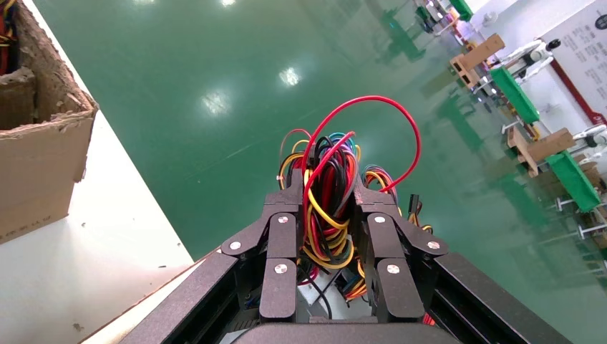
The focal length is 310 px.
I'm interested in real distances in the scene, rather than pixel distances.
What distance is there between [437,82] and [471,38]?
6.813 ft

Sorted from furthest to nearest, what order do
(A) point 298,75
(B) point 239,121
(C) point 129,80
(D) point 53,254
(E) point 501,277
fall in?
1. (E) point 501,277
2. (A) point 298,75
3. (B) point 239,121
4. (C) point 129,80
5. (D) point 53,254

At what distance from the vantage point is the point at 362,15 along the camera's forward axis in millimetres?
3919

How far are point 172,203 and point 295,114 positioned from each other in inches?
43.65

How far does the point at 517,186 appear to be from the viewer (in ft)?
15.874

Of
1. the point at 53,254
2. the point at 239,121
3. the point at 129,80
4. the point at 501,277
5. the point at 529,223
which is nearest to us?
the point at 53,254

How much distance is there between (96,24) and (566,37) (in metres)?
6.846

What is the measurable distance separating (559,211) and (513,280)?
3.558 metres

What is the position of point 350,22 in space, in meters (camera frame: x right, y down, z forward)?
(0.507, -1.743, 3.546)

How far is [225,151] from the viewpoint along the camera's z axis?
1.625 metres

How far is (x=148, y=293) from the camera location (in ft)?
1.726

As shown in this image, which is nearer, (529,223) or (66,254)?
(66,254)

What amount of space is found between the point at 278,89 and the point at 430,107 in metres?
2.571

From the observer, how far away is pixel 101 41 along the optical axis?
1460 millimetres

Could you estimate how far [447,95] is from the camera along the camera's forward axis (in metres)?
4.711

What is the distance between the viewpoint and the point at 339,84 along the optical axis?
2734mm

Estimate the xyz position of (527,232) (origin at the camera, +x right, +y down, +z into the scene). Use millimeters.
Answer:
(2995, 769, 4174)

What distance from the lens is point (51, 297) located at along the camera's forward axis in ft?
1.470

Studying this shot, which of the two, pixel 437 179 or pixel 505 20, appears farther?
pixel 505 20

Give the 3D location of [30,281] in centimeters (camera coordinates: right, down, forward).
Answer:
(-39.3, 15.1, 44.2)

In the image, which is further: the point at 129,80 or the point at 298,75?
the point at 298,75

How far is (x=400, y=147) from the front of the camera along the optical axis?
293.9cm

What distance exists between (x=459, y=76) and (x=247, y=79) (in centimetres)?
500.4
